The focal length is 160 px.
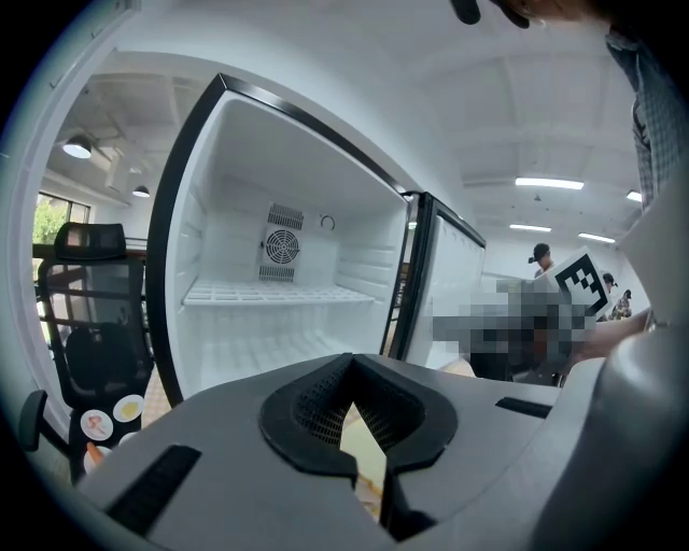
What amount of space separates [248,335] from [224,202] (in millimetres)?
308

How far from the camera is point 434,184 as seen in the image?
2.122 meters

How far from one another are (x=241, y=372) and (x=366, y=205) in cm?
45.0

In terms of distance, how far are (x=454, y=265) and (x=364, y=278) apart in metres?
0.261

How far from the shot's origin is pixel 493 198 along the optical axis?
123.55 inches

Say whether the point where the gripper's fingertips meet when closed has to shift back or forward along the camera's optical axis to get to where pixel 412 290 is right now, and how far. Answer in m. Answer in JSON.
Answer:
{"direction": "forward", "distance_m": 0.224}

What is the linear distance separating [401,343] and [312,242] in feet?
1.113

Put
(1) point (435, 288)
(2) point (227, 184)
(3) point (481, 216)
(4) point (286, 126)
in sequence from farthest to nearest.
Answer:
(3) point (481, 216) > (1) point (435, 288) > (2) point (227, 184) > (4) point (286, 126)

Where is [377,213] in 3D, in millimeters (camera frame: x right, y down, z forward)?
(72, -153, 395)

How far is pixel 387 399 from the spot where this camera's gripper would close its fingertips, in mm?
44

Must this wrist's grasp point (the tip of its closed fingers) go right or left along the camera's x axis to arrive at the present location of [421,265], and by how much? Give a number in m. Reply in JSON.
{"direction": "right", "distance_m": 0.147}

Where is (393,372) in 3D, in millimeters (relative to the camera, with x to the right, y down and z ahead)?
(24, 53, 78)

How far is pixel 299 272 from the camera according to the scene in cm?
42.3

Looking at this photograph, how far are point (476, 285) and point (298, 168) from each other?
25.71 inches

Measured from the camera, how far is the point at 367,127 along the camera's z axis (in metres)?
1.156

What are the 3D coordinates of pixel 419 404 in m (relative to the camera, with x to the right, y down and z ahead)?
(0.028, 0.051, 0.051)

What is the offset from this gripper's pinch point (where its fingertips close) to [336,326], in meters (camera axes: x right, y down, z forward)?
(-0.045, 0.105, 0.363)

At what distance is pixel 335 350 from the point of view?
0.418 meters

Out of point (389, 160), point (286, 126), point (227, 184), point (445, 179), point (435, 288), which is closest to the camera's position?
point (286, 126)

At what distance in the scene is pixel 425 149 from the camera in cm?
184.2

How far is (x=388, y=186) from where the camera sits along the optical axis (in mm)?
291

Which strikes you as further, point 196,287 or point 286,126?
point 196,287

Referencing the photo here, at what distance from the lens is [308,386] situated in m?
0.062

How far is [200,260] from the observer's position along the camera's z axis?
0.255 metres

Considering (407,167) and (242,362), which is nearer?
(242,362)

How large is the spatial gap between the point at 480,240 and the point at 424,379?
628 millimetres
